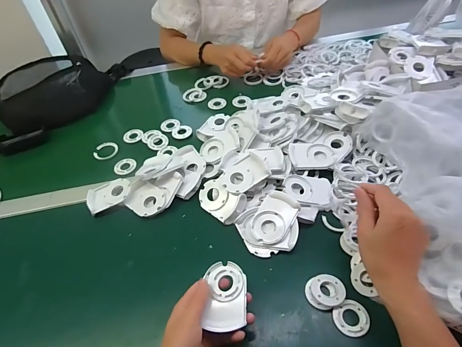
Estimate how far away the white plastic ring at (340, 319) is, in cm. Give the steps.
Edge pixels: (351, 299), (351, 337)
Physical size ≈ 4.9 cm
Size in pixels = 337 − 299 = 38 px
Focal length ≈ 300 px
Distance = focal length × physical size ÷ size in pixels = 300 × 4.9 ÷ 38 = 38.7 cm
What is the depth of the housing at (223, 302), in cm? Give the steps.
Edge pixels: (221, 261), (221, 332)
Physical size ≈ 9.0 cm
Size in pixels = 332 − 261 = 71 px
Distance = focal length × physical size ÷ size in pixels = 300 × 9.0 ÷ 71 = 38.0 cm
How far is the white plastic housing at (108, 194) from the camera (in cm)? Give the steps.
Edge pixels: (86, 205), (130, 183)
Physical size ≈ 9.2 cm
Size in pixels = √((130 − 86)² + (205 − 183)²) = 49 px
Distance = focal length × physical size ÷ size in pixels = 300 × 9.2 ÷ 49 = 56.3 cm
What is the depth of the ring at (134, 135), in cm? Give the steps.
Edge pixels: (123, 139), (143, 133)
Physical size ≈ 5.0 cm
Size in pixels = √((143 − 123)² + (139 − 133)²) = 21 px
Distance = focal length × physical size ÷ size in pixels = 300 × 5.0 ÷ 21 = 71.4 cm
